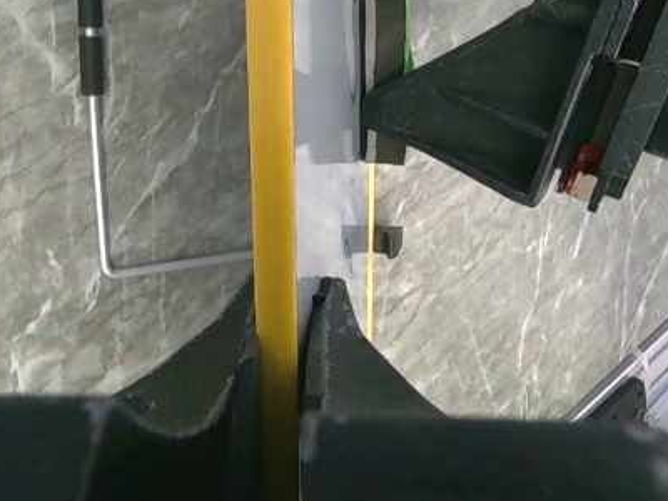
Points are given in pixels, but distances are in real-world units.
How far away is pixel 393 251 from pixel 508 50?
0.623 ft

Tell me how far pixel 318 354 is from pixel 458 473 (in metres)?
0.064

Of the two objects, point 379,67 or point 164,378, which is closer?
point 164,378

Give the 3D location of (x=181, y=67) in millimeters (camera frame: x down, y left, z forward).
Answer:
(-89, 75, 313)

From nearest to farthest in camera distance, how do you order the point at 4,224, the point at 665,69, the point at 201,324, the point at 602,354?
the point at 665,69 < the point at 4,224 < the point at 201,324 < the point at 602,354

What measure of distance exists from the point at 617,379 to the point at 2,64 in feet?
1.854

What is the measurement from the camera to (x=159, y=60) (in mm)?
306

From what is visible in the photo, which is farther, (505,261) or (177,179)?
(505,261)

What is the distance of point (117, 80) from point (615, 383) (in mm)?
517

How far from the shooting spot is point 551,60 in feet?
0.691

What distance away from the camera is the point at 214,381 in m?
0.086

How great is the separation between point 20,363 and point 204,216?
4.38 inches

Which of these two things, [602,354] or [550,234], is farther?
[602,354]

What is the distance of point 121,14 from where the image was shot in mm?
291

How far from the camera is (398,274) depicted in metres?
0.428

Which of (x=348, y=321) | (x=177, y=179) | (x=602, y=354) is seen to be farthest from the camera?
(x=602, y=354)

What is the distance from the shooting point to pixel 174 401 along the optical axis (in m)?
0.077

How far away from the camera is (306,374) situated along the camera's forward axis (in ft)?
0.290

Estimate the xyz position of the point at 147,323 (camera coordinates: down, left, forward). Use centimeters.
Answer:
(3.7, 9.6, 33.6)

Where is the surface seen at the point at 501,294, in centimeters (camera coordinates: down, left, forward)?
(3.3, -12.5, 49.3)

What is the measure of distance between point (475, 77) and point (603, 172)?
54mm

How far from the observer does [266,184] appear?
0.313ft

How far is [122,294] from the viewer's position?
1.065 ft
